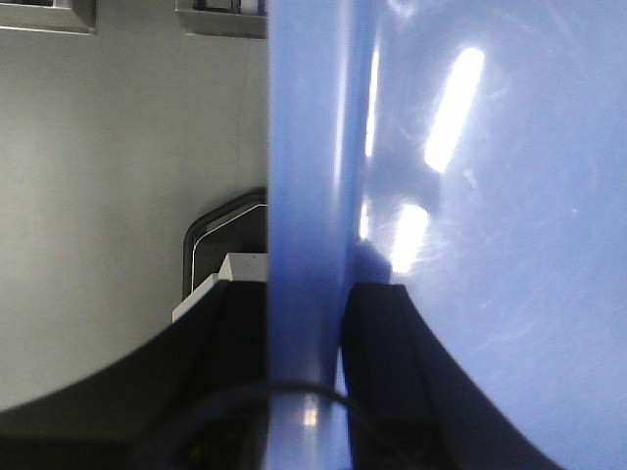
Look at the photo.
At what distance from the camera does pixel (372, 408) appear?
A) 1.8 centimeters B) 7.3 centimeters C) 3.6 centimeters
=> B) 7.3 centimeters
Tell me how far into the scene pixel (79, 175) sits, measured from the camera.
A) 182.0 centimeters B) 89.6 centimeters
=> B) 89.6 centimeters
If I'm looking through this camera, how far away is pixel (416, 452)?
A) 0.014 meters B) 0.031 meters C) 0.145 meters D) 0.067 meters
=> D) 0.067 meters
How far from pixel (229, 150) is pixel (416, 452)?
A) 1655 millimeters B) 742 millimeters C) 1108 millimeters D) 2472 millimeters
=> C) 1108 millimeters
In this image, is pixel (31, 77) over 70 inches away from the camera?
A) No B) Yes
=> A) No
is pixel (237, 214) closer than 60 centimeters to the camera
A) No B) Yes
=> A) No
